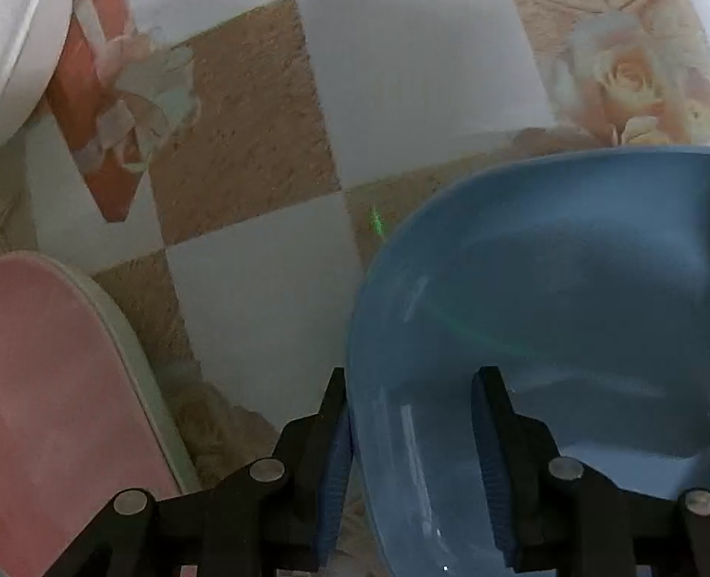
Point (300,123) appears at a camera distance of 0.130 metres.
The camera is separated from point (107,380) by 0.146 metres.
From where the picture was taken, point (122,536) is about 0.063 metres away.
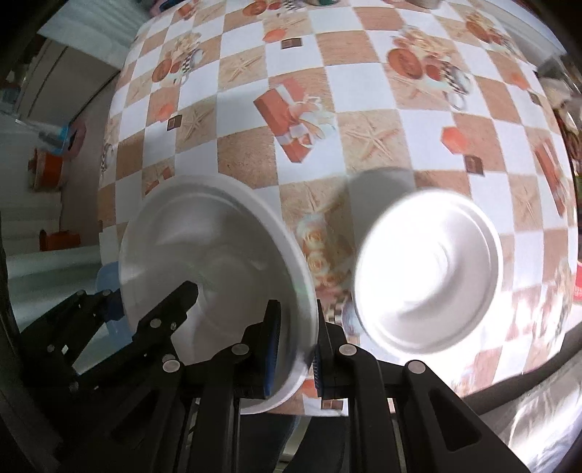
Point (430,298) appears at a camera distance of 0.163 metres.
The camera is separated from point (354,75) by 0.167 metres.
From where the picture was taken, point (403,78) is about 0.156 metres away.
